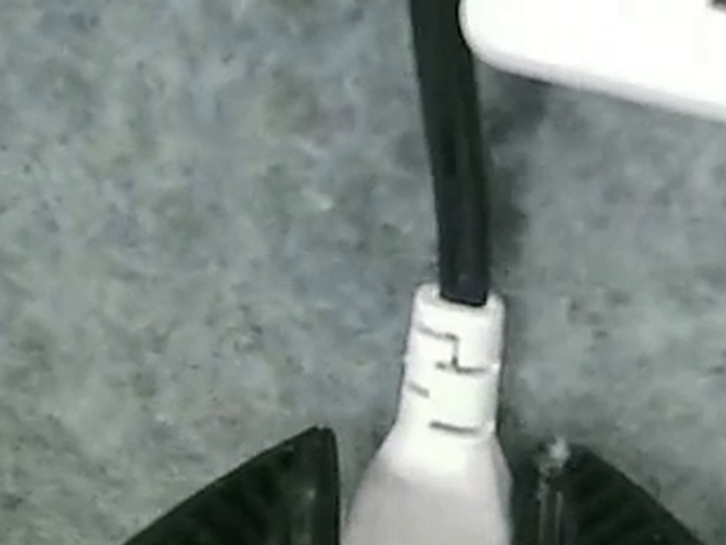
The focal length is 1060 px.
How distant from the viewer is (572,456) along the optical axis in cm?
12.1

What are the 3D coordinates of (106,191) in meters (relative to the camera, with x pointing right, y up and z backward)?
(-0.029, 0.009, -0.124)

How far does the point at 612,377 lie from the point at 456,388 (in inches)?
0.70

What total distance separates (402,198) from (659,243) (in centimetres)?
2.7

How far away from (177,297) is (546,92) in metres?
0.05

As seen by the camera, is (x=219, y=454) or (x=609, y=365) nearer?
(x=609, y=365)

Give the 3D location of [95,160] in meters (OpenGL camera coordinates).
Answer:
(-0.030, 0.013, -0.122)

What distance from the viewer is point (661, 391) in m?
0.12

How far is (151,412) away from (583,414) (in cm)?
5.6

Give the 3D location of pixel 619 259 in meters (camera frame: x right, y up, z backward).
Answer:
(0.027, 0.001, -0.110)

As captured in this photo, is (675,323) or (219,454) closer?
(675,323)

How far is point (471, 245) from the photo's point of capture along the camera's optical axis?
0.11 meters

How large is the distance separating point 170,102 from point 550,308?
0.05m

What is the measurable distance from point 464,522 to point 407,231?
33 millimetres

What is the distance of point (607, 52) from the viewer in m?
0.08

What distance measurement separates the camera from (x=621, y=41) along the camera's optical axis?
3.06 inches

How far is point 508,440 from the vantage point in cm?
12.3

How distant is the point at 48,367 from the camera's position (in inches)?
5.50

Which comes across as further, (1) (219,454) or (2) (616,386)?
(1) (219,454)

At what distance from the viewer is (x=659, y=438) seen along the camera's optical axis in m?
0.12

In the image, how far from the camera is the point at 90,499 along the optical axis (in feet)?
0.49
